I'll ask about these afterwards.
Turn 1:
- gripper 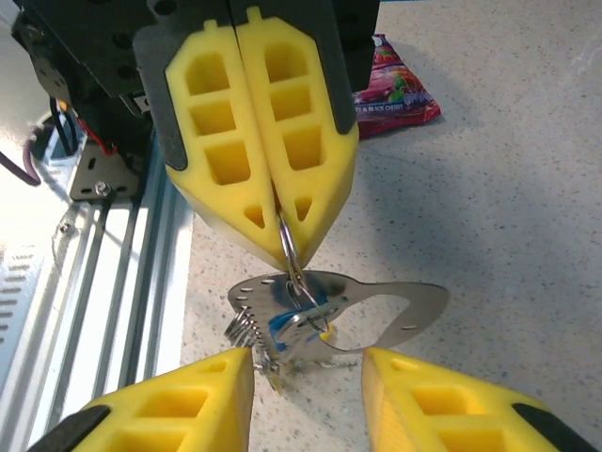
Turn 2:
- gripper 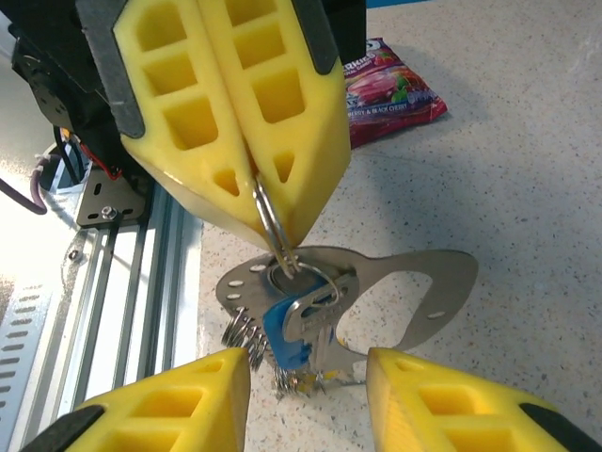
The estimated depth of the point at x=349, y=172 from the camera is 376 mm.
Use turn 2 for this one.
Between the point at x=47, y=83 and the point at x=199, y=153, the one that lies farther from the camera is the point at x=47, y=83.
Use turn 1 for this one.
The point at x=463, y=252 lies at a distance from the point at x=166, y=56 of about 309 mm.
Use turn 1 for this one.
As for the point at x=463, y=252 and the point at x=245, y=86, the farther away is the point at x=463, y=252.
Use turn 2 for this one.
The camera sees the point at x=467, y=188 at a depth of 353 mm.
